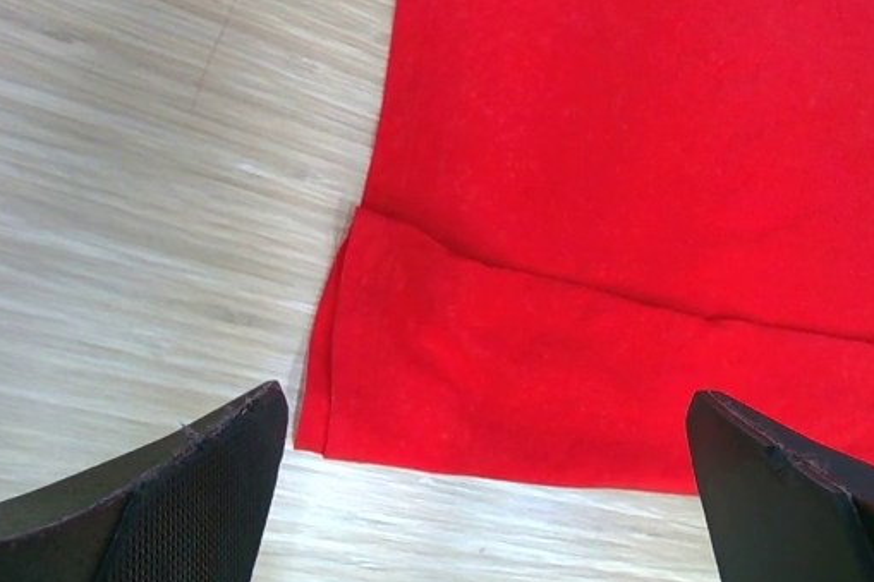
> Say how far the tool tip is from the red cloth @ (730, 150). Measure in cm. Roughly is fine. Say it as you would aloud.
Twenty-six centimetres.
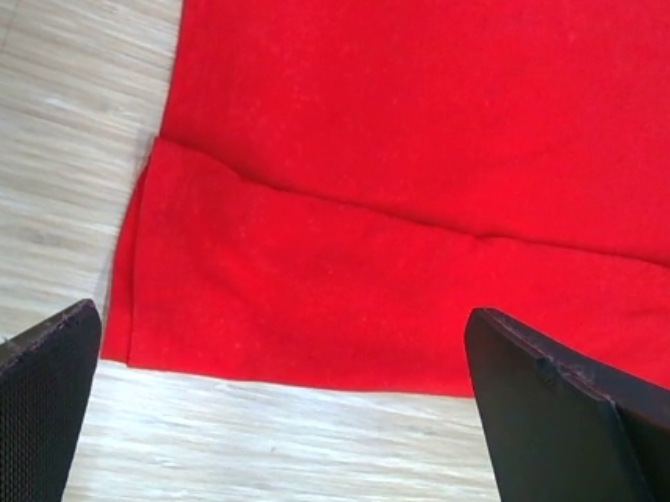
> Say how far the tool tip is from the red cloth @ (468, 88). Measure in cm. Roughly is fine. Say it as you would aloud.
Twenty-five centimetres.
